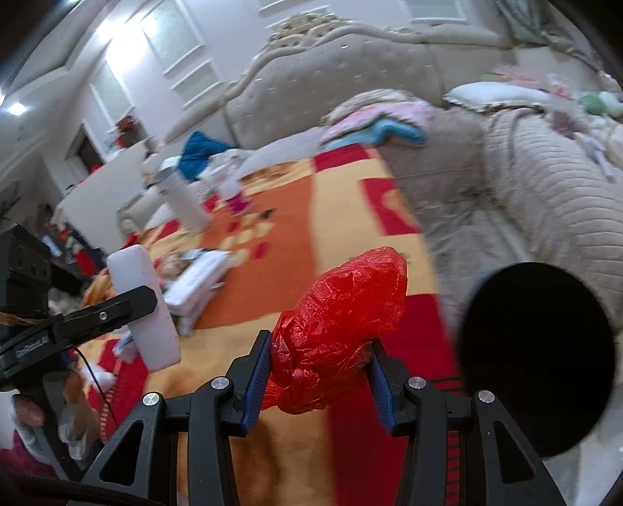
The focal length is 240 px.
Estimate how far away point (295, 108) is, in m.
1.263
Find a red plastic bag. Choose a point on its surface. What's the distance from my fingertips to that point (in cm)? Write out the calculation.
Where the fingertips would meet: pixel (315, 342), depth ~ 12.9 cm
Red plastic bag: pixel (321, 341), depth ~ 9.7 cm
Ahead = object depth - fingertip depth = 9.7 - 12.9 = -3.2 cm
Right of the fingertips ~ 0.2 cm
Down from the fingertips ~ -1.0 cm
Total distance = sqrt(ahead**2 + right**2 + down**2) = sqrt((-3.2)**2 + 0.2**2 + (-1.0)**2) = 3.4 cm
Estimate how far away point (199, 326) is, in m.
0.281
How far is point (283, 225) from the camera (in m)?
0.356
